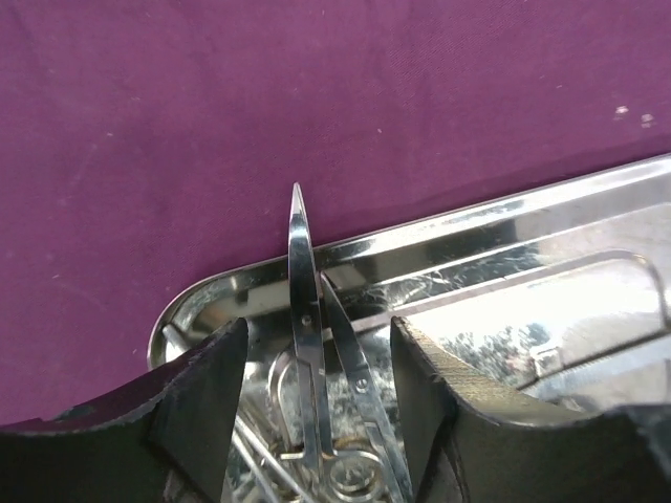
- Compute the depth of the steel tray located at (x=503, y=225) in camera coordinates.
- Its depth is about 0.160 metres.
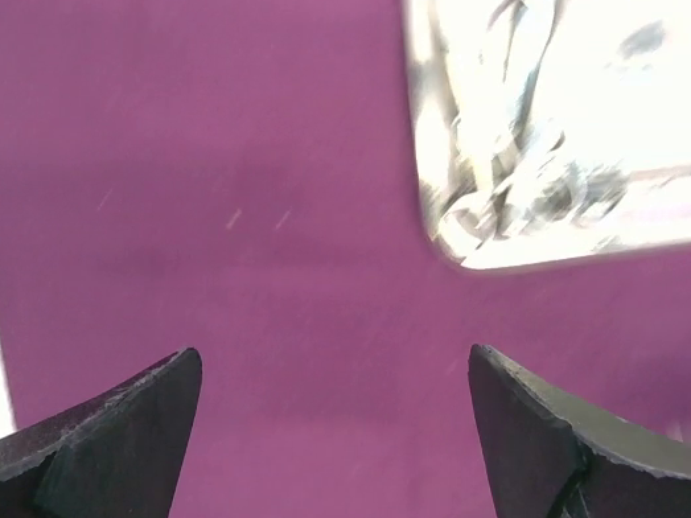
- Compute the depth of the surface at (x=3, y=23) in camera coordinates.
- Its depth is about 0.230 metres.
